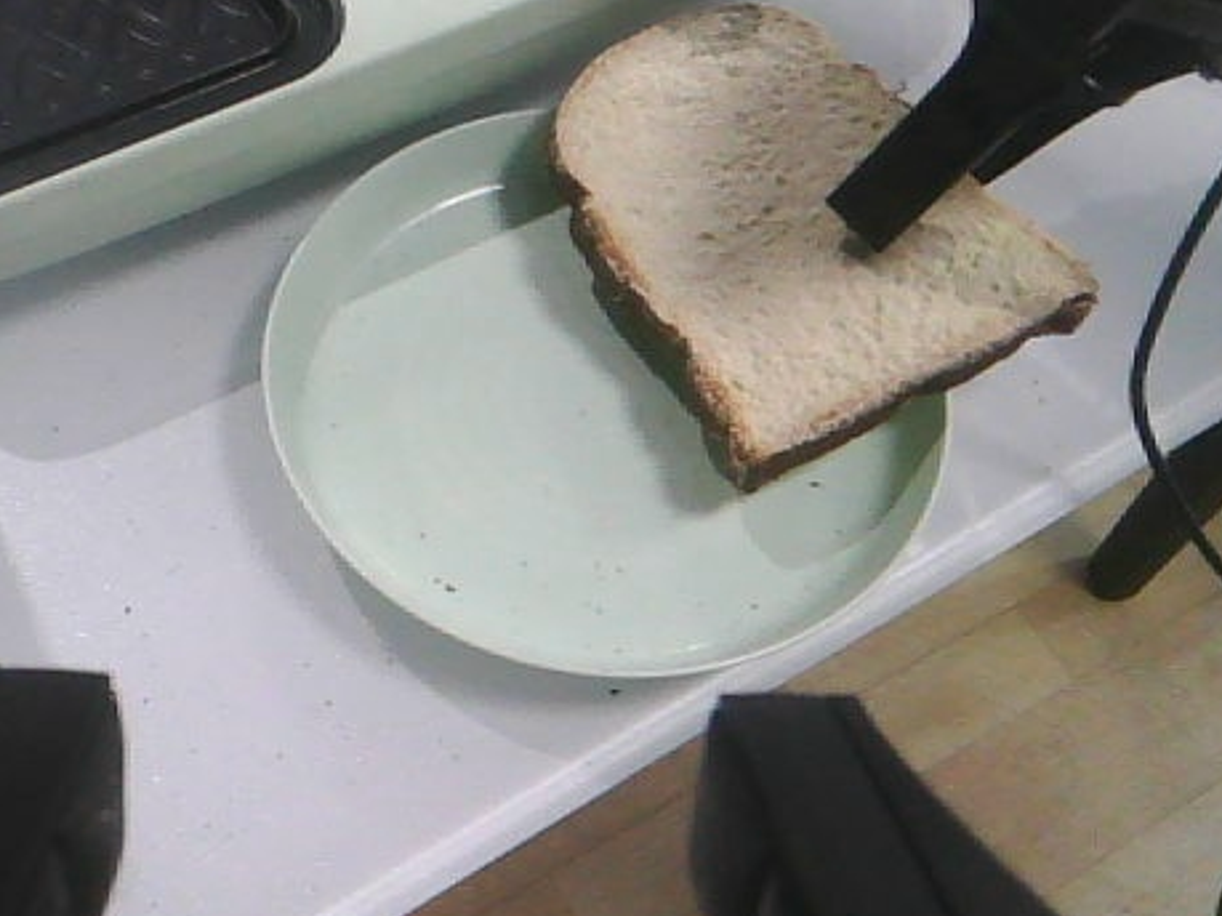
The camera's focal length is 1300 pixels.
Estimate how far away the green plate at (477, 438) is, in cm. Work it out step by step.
Actual span ≈ 17.5 cm
Edges: (304, 239), (828, 615)
Apparent span = sqrt((828 - 304)^2 + (615 - 239)^2) = 645 px
Distance = focal length * actual span / apparent span = 1300 * 17.5 / 645 = 35.3 cm
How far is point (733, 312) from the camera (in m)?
0.35
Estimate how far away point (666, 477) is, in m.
0.36
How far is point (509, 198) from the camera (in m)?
0.40
